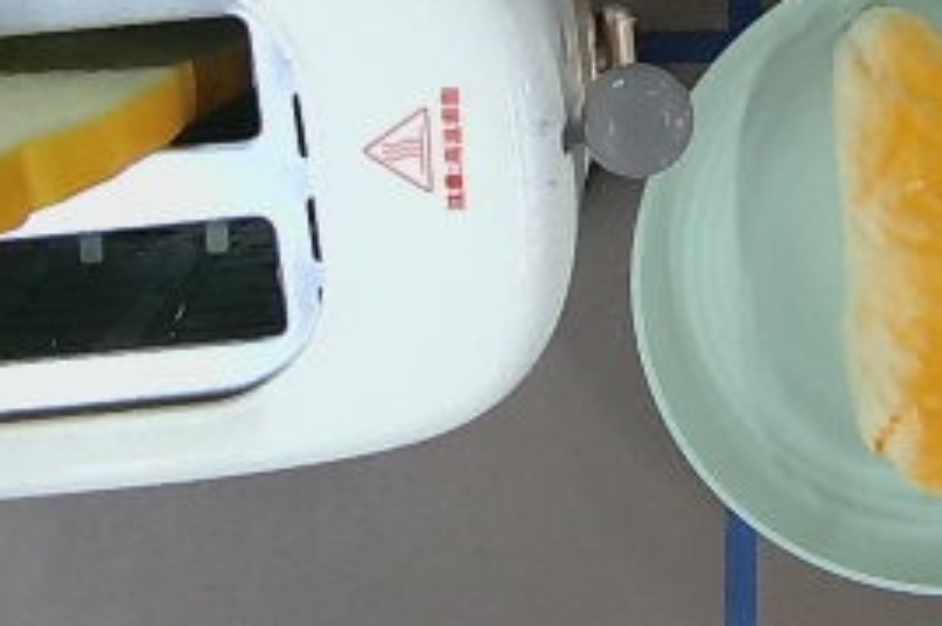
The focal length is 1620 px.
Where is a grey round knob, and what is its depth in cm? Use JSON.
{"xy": [635, 124], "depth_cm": 34.6}
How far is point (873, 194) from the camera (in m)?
0.448
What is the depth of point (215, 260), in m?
0.383
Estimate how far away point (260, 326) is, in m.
0.342
